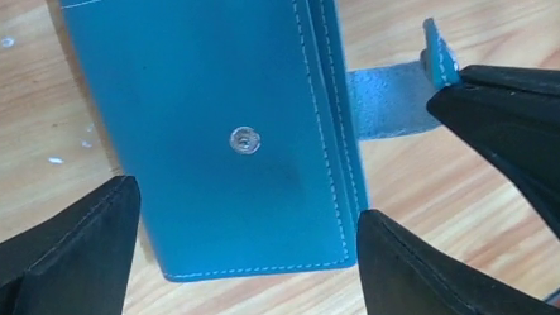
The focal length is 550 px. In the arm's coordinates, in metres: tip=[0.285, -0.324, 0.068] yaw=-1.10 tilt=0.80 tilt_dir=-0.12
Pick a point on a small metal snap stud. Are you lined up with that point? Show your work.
Small metal snap stud: pixel (243, 138)
Where the gripper would land if lowered vertically: (207, 193)
Gap right in the image ≈ 0.008 m
Gap up in the image ≈ 0.017 m
Image right, in the arm's axes = (cos(yaw), sin(yaw)) = (cos(-1.10), sin(-1.10)) = (0.454, -0.891)
Image up, in the arm's axes = (-sin(yaw), cos(yaw)) = (0.891, 0.454)
Move = gap right · image right + gap up · image up = 0.008 · (0.454, -0.891) + 0.017 · (0.891, 0.454) = (0.019, 0.001) m
New position = tip + move = (0.285, -0.324) + (0.019, 0.001) = (0.304, -0.323) m
Length of the move = √(0.019² + 0.001²) = 0.019 m
Lined up (within 0.02 m)? 0.019 < 0.02, so yes
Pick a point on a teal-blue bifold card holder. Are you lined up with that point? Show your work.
Teal-blue bifold card holder: pixel (205, 39)
Where the gripper would land if lowered vertically: (207, 193)
Gap right in the image ≈ -0.002 m
Gap up in the image ≈ 0.046 m
Image right, in the arm's axes = (cos(yaw), sin(yaw)) = (cos(-1.10), sin(-1.10)) = (0.454, -0.891)
Image up, in the arm's axes = (-sin(yaw), cos(yaw)) = (0.891, 0.454)
Move = gap right · image right + gap up · image up = -0.002 · (0.454, -0.891) + 0.046 · (0.891, 0.454) = (0.040, 0.023) m
New position = tip + move = (0.285, -0.324) + (0.040, 0.023) = (0.325, -0.301) m
Length of the move = √(0.040² + 0.023²) = 0.046 m
Lined up (within 0.02 m)? 0.046 ≥ 0.02, so no
